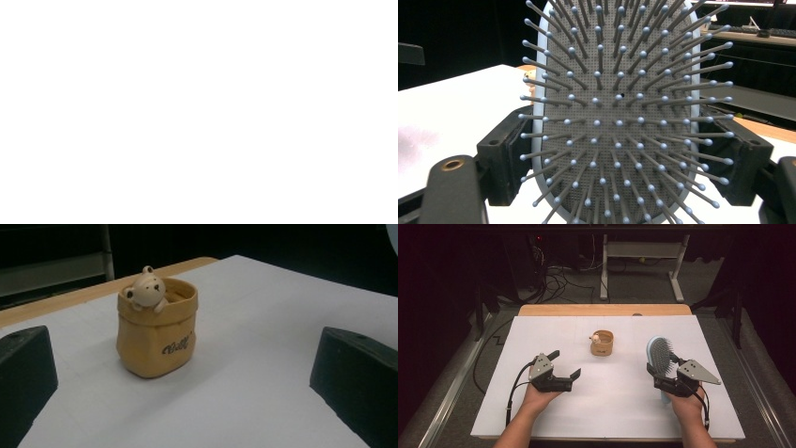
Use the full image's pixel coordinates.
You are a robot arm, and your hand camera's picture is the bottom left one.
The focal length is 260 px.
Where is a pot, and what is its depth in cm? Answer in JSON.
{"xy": [156, 334], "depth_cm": 23.1}
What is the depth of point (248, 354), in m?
0.30
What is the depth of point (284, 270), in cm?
54.1
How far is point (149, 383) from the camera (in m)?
0.26
